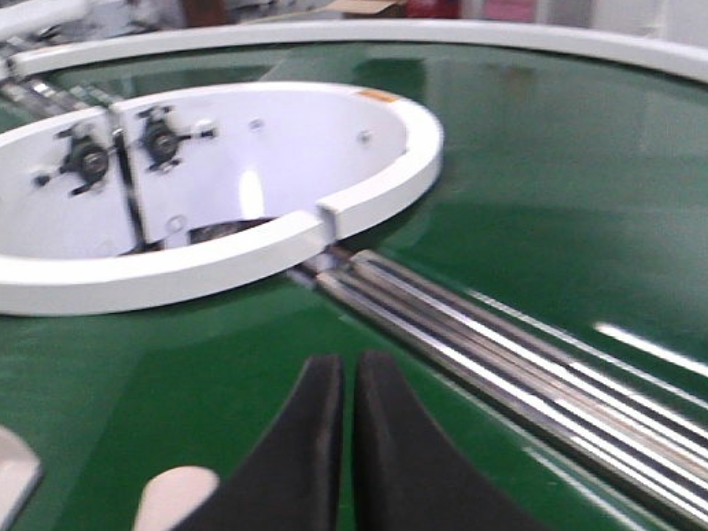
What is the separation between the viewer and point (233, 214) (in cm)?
117.5

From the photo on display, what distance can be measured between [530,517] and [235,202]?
43.80 inches

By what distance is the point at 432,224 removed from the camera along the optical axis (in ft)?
2.353

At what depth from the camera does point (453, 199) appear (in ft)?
2.521

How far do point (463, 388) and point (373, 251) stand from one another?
0.217 metres

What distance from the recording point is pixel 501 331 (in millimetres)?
545

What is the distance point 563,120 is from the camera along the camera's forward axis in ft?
3.239

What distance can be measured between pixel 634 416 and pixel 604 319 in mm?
113

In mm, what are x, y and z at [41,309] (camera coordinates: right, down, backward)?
(-268, 38, -586)

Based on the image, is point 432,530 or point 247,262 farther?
point 247,262

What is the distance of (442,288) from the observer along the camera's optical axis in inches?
23.85

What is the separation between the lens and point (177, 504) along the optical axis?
0.339 metres

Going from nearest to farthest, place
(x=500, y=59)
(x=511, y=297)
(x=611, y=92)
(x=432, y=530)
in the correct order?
(x=432, y=530), (x=511, y=297), (x=611, y=92), (x=500, y=59)

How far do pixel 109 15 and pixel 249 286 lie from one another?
160.5 cm

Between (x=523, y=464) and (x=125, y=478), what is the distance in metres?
0.247

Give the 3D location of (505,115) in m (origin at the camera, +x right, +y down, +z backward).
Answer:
(0.230, -0.227, -1.023)

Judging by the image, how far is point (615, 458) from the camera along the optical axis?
16.70 inches

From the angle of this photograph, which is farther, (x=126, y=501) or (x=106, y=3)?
(x=106, y=3)

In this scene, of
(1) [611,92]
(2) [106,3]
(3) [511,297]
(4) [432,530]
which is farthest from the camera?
(2) [106,3]

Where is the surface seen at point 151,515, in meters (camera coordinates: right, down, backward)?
(-0.098, 0.121, -0.337)

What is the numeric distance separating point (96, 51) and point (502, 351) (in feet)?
4.259

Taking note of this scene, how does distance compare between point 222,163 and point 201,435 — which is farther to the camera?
point 222,163

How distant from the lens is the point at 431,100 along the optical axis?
3.660 ft
